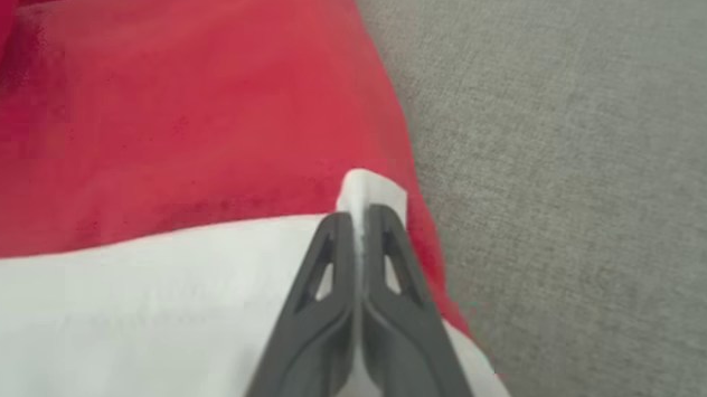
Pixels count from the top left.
Compared with the point at <699, 111>, is the point at <197, 48> farther from the camera? (yes/no)

Yes.

Compared with the point at <698, 17>, is the point at <561, 383> farther from the camera? (yes/no)

No.

Compared with the point at <293, 50>, is the point at <200, 182> farther from the camera? (yes/no)

No.

camera to the point at <203, 66> distance pls
Give it in centimeters. Digits only.

17.2

